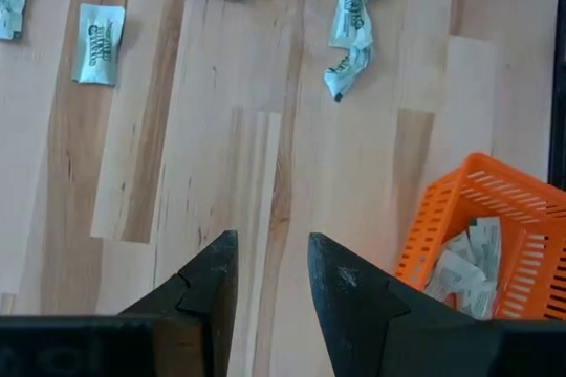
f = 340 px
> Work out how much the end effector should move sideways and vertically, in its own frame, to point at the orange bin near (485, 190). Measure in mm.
162 right; 26 down
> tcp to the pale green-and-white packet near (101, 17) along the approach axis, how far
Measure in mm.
192
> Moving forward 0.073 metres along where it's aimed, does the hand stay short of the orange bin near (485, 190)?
Yes.
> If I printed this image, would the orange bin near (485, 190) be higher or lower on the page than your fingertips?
Higher.
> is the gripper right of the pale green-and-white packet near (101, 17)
Yes.
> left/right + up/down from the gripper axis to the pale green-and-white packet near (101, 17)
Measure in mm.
123 left; 93 up
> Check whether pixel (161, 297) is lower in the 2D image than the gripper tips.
Yes.
